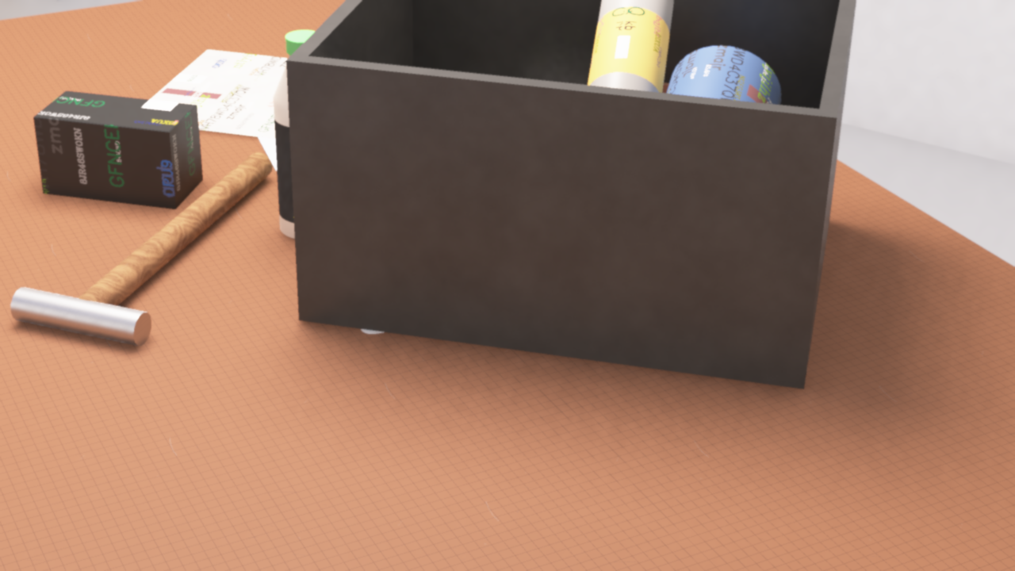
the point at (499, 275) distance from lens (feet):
4
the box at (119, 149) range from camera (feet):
5
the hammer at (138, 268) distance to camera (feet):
4
